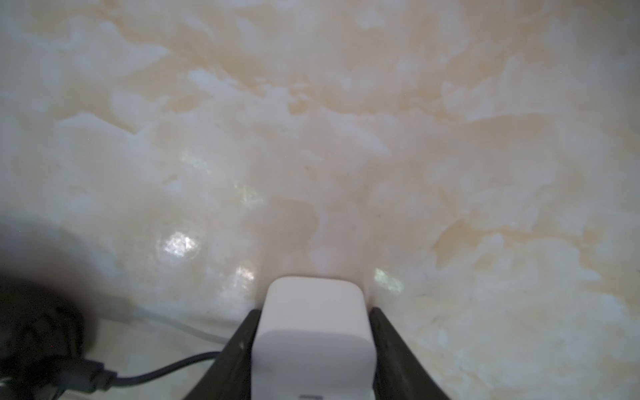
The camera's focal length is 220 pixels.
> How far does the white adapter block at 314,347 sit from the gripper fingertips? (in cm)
2.6cm.
